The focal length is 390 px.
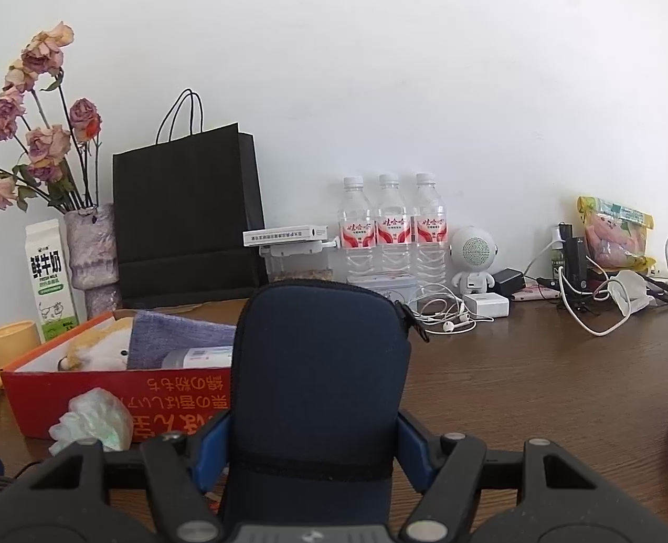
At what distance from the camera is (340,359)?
0.12 m

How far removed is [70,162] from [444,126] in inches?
28.97

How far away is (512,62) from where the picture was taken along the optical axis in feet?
2.14

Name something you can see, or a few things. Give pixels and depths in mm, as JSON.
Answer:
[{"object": "navy zip pouch", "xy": [318, 381], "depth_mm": 117}, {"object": "small robot speaker", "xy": [473, 256], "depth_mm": 639}, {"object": "box", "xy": [122, 392], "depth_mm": 250}]

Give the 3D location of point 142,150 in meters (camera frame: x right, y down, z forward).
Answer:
(-0.326, -0.220, 0.600)

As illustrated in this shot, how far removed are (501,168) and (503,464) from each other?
2.322 feet

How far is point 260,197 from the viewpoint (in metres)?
0.66

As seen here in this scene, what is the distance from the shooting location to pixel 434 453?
8.8 cm

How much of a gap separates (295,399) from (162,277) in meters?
0.57

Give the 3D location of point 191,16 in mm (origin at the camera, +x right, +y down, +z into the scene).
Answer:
(-285, -554, 658)

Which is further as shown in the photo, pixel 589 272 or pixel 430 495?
pixel 589 272

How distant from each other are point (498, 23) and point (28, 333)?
3.291ft

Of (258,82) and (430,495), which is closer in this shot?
(430,495)

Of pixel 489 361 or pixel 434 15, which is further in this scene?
pixel 434 15

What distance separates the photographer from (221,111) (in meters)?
0.69

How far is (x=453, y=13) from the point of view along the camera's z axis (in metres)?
0.65

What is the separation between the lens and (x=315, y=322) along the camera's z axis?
12.2 centimetres

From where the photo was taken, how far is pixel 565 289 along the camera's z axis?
0.64 metres
